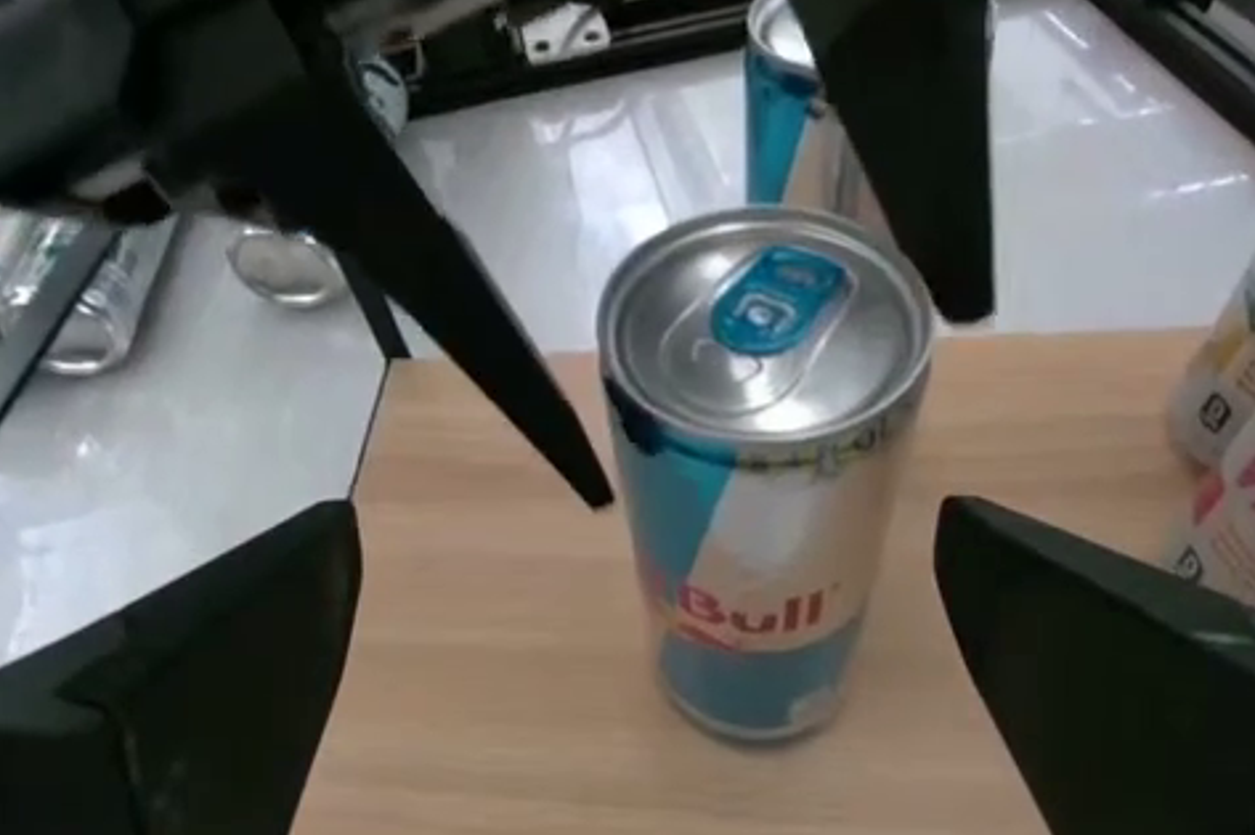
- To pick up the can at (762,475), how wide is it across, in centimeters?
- 4.6 cm
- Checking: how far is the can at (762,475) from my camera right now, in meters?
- 0.128 m
